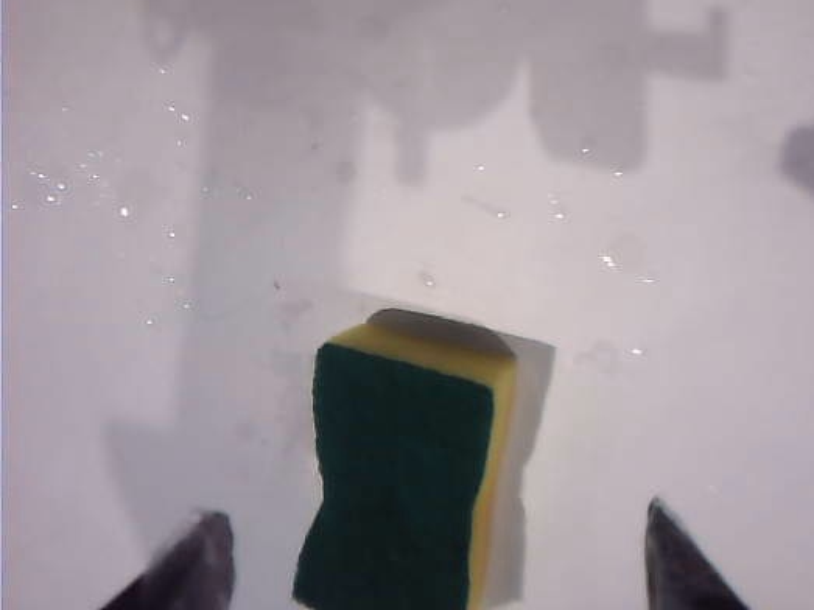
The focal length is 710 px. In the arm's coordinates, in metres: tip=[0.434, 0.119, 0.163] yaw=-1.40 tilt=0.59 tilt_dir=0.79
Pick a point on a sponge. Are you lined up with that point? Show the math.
Sponge: pixel (413, 388)
Spot straight below the gripper: (653, 309)
Offset right in the image ≈ -0.074 m
Offset up in the image ≈ -0.028 m
Image right, in the arm's axes = (cos(yaw), sin(yaw)) = (cos(-1.40), sin(-1.40)) = (0.170, -0.985)
Image up, in the arm's axes = (-sin(yaw), cos(yaw)) = (0.985, 0.170)
Move = offset right × image right + offset up × image up = -0.074 × (0.170, -0.985) + (-0.028) × (0.985, 0.170) = (-0.040, 0.068) m
New position = tip + move = (0.434, 0.119) + (-0.040, 0.068) = (0.394, 0.187) m
Length of the move = √((-0.040)² + 0.068²) = 0.079 m
Lined up (within 0.02 m)? 0.079 ≥ 0.02, so no
